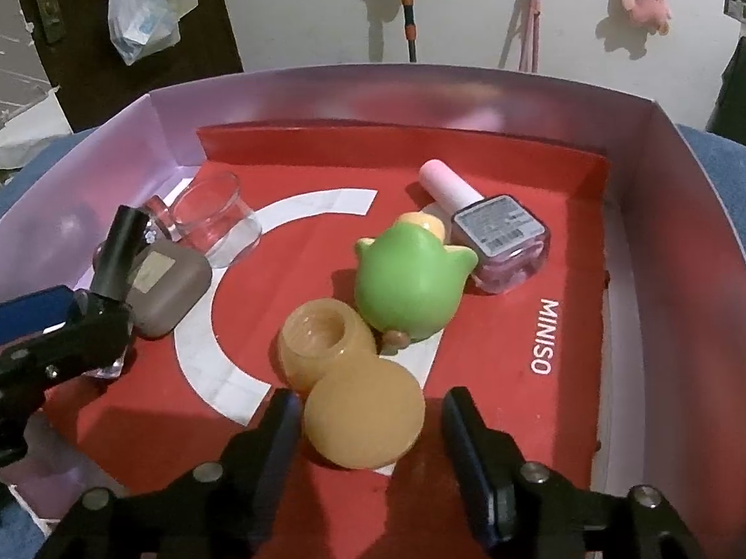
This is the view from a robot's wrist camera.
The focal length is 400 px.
If you crop this photo from the top edge downward, is the orange ball the last of the two to be cut away, compared with the pink polish bottle at (488, 231)? -> yes
A tight bounding box around the orange ball must grow to also include the pink polish bottle at (488, 231). Which side edge has to be pushed outward, the right or left one? -> right
In a horizontally flipped print of this photo, which half, right or left, should you tell a friend to check for the part of the box at (692, 237)? -> left
Suppose a half-photo thumbnail must exclude the part of the taupe case at (168, 289). Which half, left or right, should it show? -> right
When pixel columns are numbered from the right, which object has the smaller column index, the orange ball or the pink polish bottle at (488, 231)? -> the pink polish bottle
Poking the taupe case at (168, 289) so it moves toward the image's vertical centre line: right or left side? -> left
